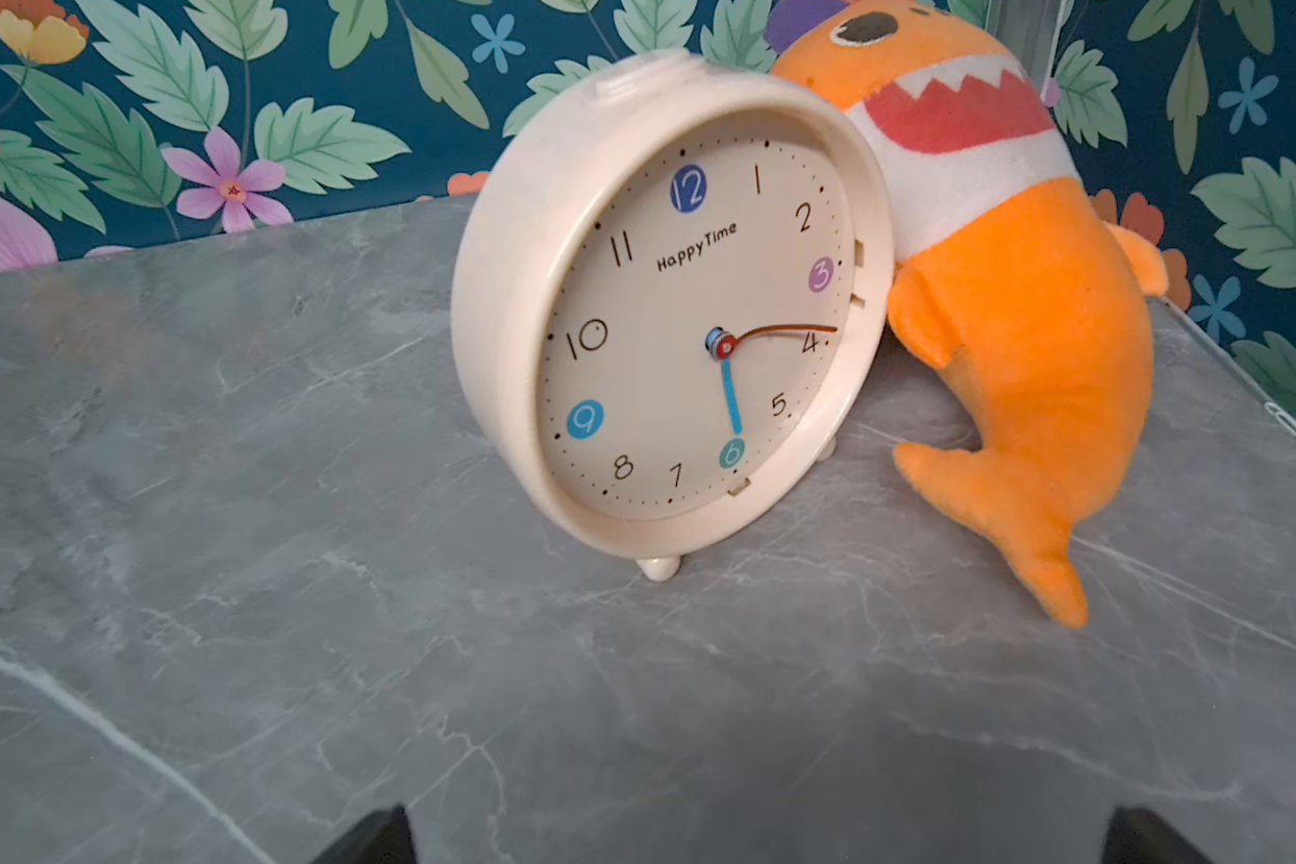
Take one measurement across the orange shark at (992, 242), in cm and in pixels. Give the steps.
Actual size: about 17.5 cm
Edge pixels: (918, 7), (1080, 522)
Apparent size = sqrt((1080 - 918)^2 + (522 - 7)^2) = 540 px
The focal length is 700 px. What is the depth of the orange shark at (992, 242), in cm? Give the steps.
Depth = focal length * actual size / apparent size = 700 * 17.5 / 540 = 22.7 cm
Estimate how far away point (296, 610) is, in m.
0.22
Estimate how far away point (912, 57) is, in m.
0.23
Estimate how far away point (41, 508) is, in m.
0.26
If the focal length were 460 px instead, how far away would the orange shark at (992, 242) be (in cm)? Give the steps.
Depth = focal length * actual size / apparent size = 460 * 17.5 / 540 = 14.9 cm
